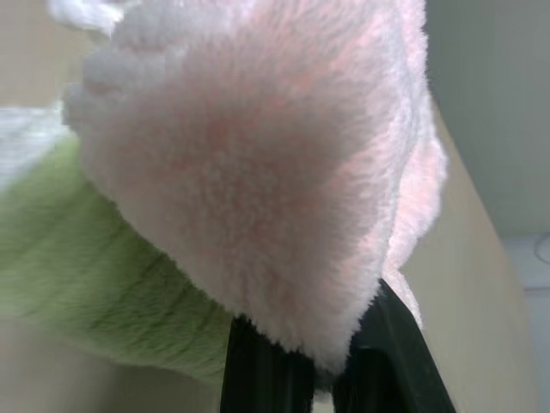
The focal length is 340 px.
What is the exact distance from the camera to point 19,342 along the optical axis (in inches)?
4.00

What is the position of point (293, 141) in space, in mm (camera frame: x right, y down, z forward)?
(3, -11, 57)

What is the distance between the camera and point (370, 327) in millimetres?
61

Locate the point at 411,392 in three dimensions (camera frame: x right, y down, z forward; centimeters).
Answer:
(2.3, 3.1, 5.5)

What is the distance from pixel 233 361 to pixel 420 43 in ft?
0.321

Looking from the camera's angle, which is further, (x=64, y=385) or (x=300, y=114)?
(x=64, y=385)

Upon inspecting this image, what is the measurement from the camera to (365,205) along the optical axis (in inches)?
2.26

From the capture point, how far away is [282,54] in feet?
0.183

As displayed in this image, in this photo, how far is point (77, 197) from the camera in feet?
0.292

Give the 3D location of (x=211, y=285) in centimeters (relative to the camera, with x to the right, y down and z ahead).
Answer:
(-1.2, 1.4, 6.2)

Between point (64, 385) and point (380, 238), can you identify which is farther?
point (64, 385)

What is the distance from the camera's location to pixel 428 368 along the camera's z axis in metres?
0.060

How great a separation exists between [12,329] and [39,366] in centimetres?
1.6

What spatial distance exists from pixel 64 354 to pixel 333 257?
0.101 metres

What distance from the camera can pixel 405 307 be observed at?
67 mm

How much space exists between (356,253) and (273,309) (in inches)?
0.68

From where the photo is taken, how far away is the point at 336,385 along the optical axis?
0.204 feet

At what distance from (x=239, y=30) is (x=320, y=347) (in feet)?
0.182

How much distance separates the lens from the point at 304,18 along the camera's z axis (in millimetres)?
55
